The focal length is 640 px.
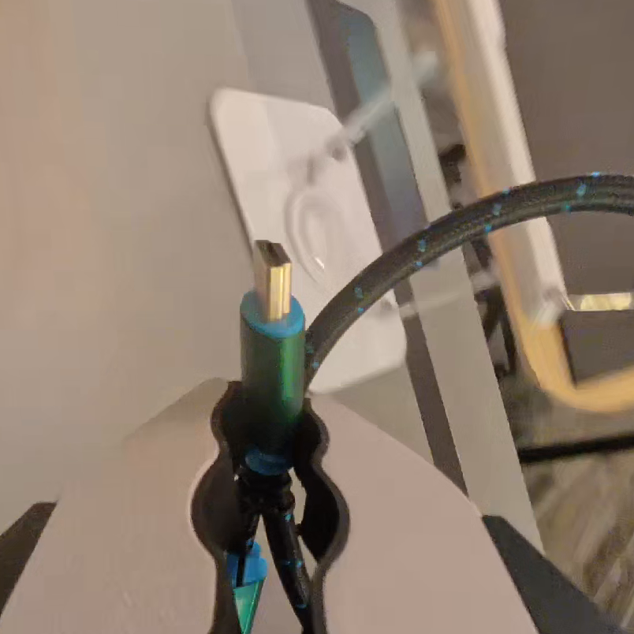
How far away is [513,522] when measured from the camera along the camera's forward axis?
2.217 feet

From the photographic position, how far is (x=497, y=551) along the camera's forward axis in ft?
0.274

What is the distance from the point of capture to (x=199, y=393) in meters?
0.120

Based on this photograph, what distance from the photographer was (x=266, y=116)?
1.709 feet

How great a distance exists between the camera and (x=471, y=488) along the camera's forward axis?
2.036ft

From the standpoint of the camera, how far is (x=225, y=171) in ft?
1.546

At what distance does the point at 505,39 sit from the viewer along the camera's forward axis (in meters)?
0.409
